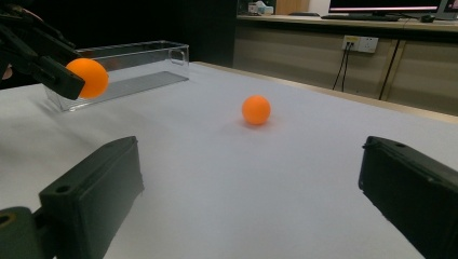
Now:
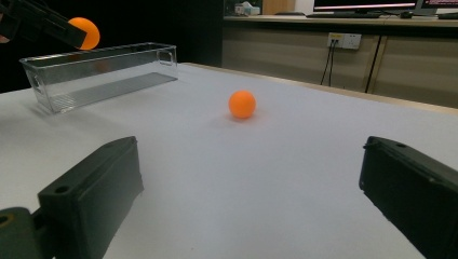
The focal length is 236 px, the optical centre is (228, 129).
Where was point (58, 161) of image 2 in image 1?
[64, 162]
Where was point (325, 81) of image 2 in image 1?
[338, 85]
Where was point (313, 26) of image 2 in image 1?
[328, 28]
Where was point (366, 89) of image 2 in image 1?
[380, 95]
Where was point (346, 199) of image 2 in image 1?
[368, 220]
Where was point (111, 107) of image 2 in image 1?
[120, 106]
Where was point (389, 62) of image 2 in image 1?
[406, 67]
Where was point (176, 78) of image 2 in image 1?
[187, 78]
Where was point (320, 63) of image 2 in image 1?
[334, 66]
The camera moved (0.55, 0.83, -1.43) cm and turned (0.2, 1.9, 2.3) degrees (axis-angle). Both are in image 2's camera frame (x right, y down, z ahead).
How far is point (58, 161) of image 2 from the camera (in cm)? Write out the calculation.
Match in image 1: (64, 162)
Lens distortion: small
Corrected for the turn = (64, 162) rotated by (-0.2, -1.9, -2.3) degrees = (54, 171)
Disparity in y = 171 - 161 = 10 px
Pixels from centre = 171 - 129 = 42 px
Depth = (focal length · move down - pixels from centre · move ahead) / disparity = (236 · 0.83 - 42 · (-1.43)) / 10 = (195.88 - (-60.06)) / 10 = 255.94 / 10 = 25.6 cm
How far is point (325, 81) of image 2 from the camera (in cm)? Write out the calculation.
Match in image 1: (338, 85)
Lens distortion: small
Corrected for the turn = (338, 85) rotated by (-0.2, -1.9, -2.3) degrees = (327, 82)
Disparity in x = 327 - 325 = 2 px, too small to triangulate
Depth by eye ≈ 150.1 cm
